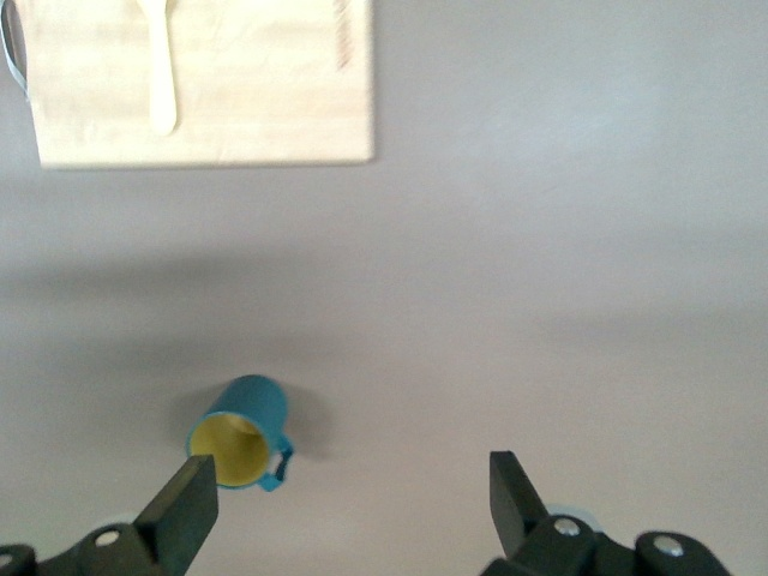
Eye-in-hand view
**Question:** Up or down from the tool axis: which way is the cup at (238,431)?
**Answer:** down

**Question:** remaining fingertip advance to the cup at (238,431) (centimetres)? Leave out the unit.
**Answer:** 31.9

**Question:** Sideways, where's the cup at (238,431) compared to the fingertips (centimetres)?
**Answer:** left 14.5

